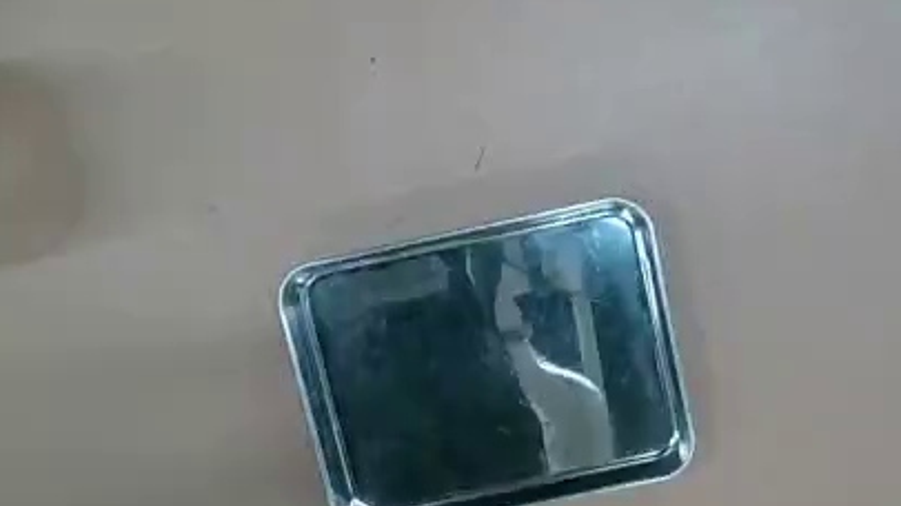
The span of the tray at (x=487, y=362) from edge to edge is 0.267 m.
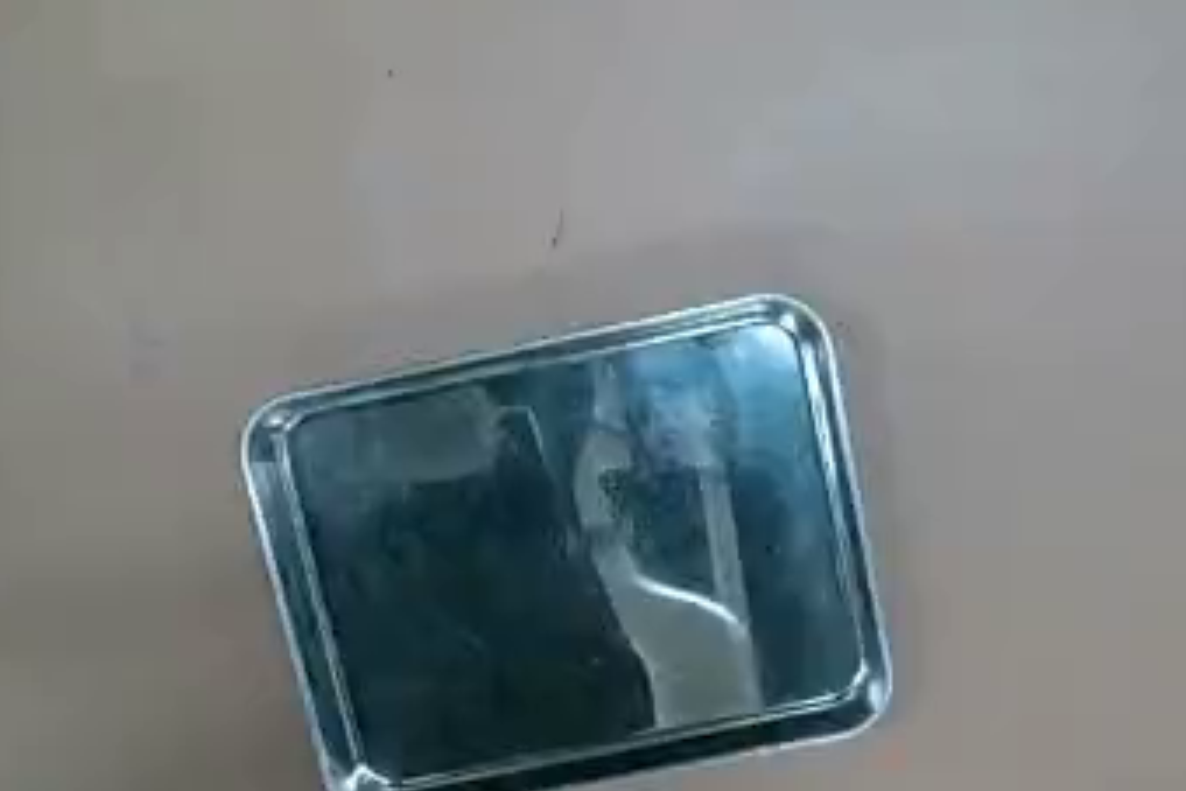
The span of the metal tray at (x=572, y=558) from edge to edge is 0.269 m.
